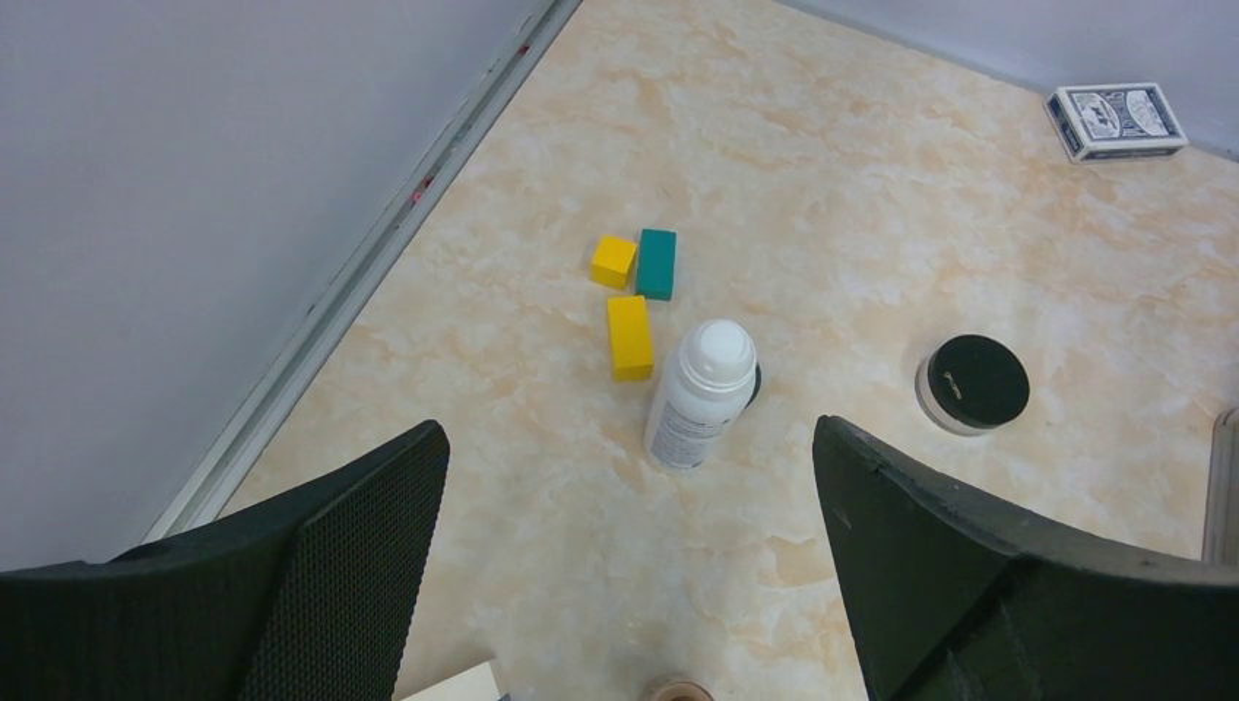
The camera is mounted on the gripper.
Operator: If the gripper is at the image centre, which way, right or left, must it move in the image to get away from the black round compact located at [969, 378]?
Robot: Left.
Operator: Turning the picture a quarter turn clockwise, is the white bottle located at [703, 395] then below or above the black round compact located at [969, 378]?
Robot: Above.
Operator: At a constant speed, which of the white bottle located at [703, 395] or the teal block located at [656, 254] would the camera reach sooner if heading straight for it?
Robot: The white bottle.
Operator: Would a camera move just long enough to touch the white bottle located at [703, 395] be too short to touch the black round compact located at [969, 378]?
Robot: Yes.
